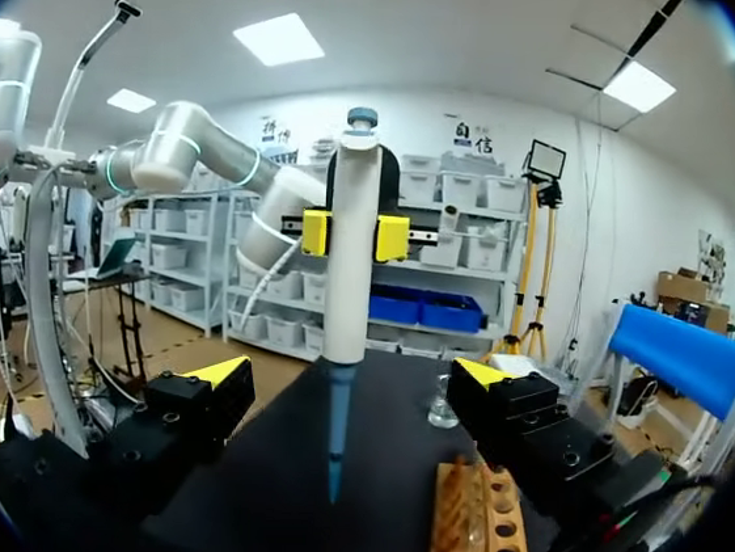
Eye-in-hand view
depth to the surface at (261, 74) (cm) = 206.6
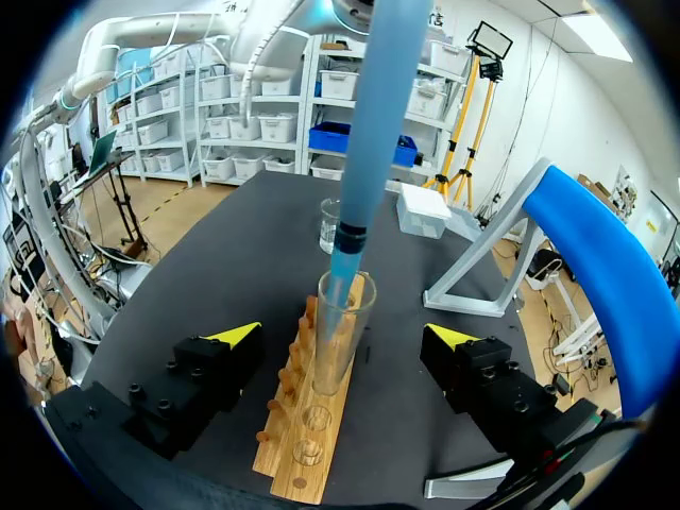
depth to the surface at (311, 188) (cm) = 59.5
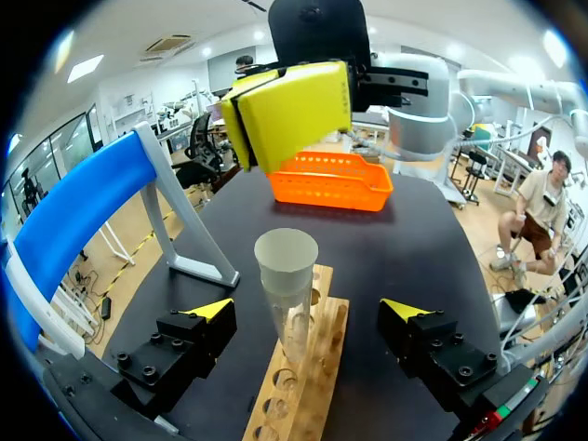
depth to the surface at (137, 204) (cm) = 224.8
